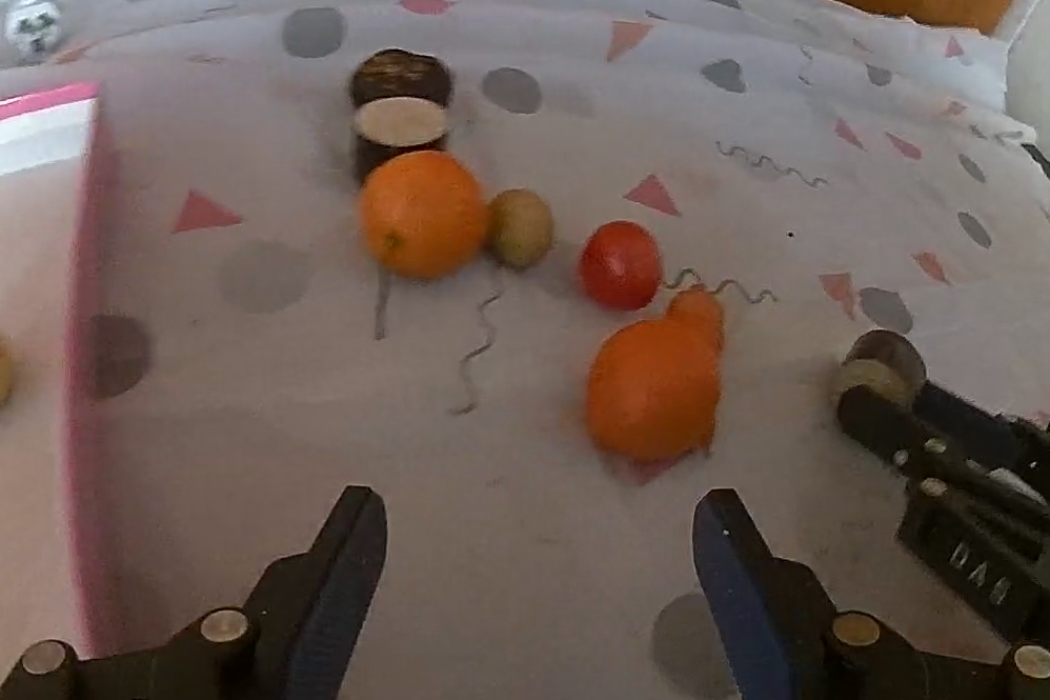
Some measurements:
### will need to grip the small red tomato-like fruit located at <622, 256>, how wide is it
2.8 cm

### Distance of the fuzzy tan round fruit located at <522, 223> from the lens?
21.5 cm

### Find the depth of the small red tomato-like fruit located at <622, 256>.
21.3 cm

